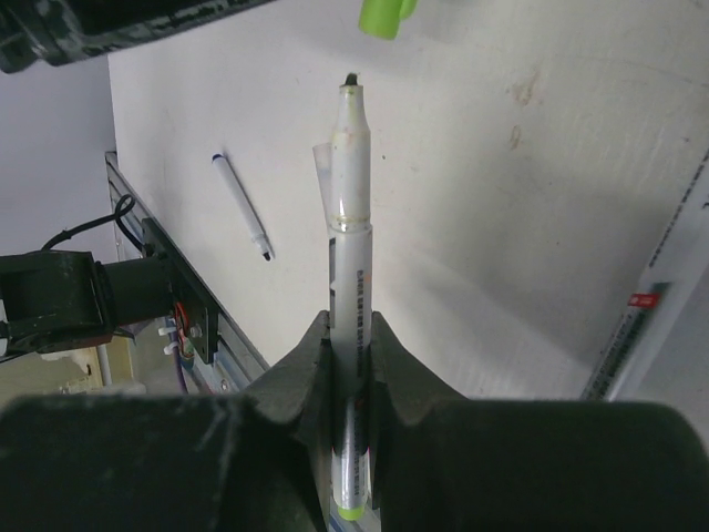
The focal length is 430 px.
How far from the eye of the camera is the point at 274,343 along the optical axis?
11.17 inches

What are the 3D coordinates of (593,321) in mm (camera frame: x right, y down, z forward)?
(66, 15, 119)

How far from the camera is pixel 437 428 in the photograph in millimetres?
41

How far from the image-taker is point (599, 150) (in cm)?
10.9

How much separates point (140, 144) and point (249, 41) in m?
0.28

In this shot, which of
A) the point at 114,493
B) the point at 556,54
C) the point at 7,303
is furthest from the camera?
the point at 7,303

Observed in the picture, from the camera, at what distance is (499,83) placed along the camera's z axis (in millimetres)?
127

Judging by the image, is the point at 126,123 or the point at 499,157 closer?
the point at 499,157

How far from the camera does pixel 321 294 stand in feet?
0.74

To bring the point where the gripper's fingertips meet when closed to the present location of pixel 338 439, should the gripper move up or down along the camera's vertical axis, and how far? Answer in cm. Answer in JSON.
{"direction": "down", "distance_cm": 2.9}

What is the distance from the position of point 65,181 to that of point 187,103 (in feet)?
1.32

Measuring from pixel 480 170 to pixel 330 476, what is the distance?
104mm

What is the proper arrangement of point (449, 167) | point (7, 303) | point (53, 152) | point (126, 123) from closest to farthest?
point (449, 167), point (7, 303), point (126, 123), point (53, 152)

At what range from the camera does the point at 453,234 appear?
151 millimetres

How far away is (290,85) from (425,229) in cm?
11.0

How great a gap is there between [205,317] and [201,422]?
0.36 metres

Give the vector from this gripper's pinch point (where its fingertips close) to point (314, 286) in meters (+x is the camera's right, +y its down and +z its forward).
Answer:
(-0.021, -0.008, 0.082)

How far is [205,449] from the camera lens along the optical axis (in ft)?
0.10

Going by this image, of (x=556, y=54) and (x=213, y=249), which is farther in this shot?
(x=213, y=249)

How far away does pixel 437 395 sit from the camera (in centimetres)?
7.8

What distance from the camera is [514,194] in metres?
0.13

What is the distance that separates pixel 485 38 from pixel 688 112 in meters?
0.06

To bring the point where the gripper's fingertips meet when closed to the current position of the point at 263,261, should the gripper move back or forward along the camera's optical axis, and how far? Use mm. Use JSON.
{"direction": "forward", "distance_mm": 125}

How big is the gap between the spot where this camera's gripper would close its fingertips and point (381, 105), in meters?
0.08

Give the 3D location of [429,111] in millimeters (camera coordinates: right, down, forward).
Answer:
(25, -55, 149)

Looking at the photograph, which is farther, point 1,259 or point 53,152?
point 53,152

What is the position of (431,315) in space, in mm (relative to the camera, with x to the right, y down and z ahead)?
(29, 18, 167)
